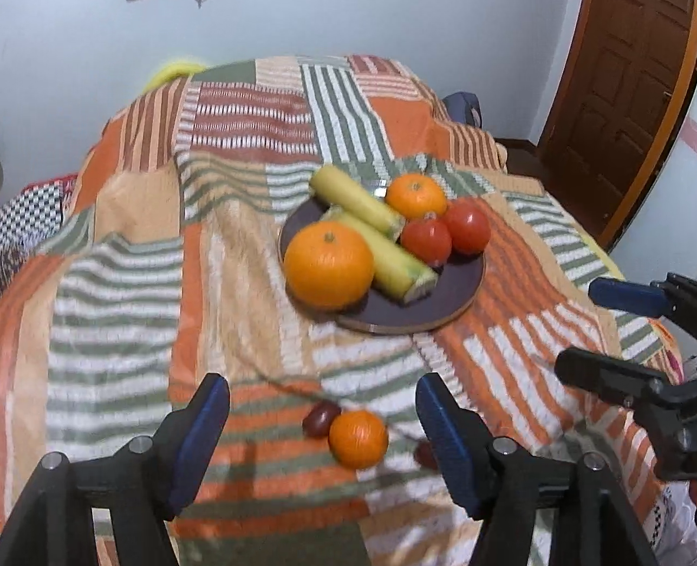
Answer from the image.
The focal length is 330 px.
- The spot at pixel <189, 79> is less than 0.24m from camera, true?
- No.
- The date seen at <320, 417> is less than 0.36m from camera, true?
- Yes.
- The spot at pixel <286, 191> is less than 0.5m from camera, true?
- Yes.
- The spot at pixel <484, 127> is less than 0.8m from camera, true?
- No.
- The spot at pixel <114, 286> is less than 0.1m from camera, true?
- No.
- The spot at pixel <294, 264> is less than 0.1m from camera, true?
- No.
